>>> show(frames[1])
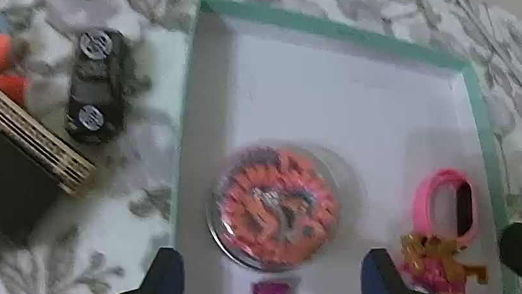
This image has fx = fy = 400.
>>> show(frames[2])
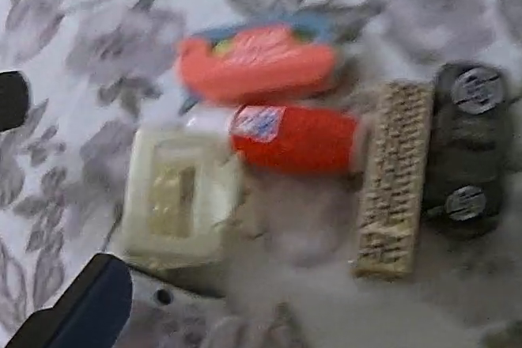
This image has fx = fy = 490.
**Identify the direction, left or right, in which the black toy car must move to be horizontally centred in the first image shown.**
right

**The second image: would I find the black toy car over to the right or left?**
right

